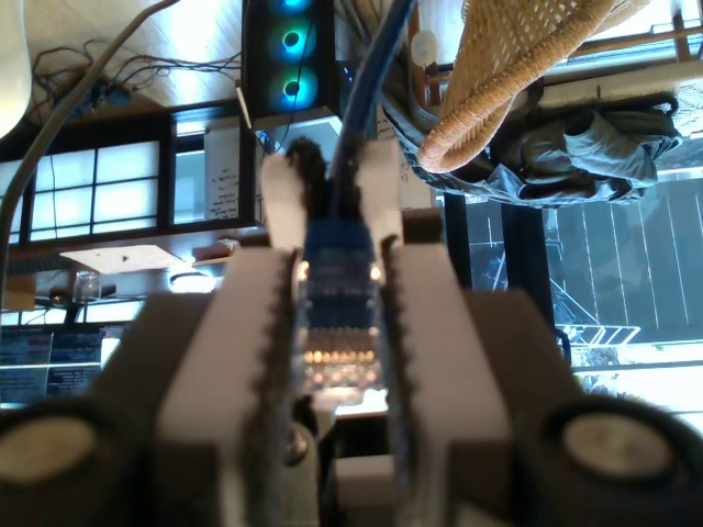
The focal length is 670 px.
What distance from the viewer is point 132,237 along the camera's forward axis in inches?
63.85

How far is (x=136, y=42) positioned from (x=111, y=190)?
1.885 ft

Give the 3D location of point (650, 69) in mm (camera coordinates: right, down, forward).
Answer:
(741, -486, 1657)

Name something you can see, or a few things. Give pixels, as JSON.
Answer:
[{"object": "blue cable", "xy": [367, 87]}]

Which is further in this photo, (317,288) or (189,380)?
(317,288)

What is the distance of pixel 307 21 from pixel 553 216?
1587 mm

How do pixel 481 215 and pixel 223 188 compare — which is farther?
pixel 481 215

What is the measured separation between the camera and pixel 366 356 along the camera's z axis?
0.315 feet

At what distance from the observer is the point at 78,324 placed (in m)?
2.078

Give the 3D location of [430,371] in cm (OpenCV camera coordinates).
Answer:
(0.9, 1.1, 7.4)

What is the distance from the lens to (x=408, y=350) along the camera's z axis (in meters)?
0.078

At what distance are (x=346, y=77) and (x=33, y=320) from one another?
4.216ft

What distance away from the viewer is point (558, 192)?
5.831ft

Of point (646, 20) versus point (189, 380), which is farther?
point (646, 20)

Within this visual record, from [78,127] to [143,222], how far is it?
1.609 ft

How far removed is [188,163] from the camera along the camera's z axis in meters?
2.361

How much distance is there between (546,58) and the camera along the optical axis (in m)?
1.056

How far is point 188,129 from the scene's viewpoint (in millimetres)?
2333
